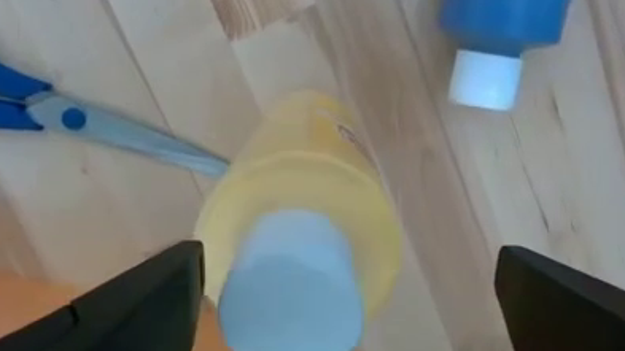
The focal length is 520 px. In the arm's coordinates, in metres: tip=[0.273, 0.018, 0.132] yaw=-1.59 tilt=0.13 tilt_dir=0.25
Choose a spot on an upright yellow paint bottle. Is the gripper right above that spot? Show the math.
Upright yellow paint bottle: at (296, 246)
Going straight down, the gripper lands at: (356, 266)
Gap right in the image ≈ -0.012 m
Gap up in the image ≈ 0.008 m
Image right, in the arm's axes = (cos(yaw), sin(yaw)) = (cos(-1.59), sin(-1.59)) = (-0.019, -1.000)
Image up, in the arm's axes = (-sin(yaw), cos(yaw)) = (1.000, -0.019)
Move = gap right * image right + gap up * image up = -0.012 * (-0.019, -1.000) + 0.008 * (1.000, -0.019) = (0.008, 0.012) m
New position = tip + move = (0.273, 0.018) + (0.008, 0.012) = (0.281, 0.030) m
Length of the move = sqrt(0.008^2 + 0.012^2) = 0.014 m
Lined up (within 0.02 m)? 0.014 < 0.02, so yes
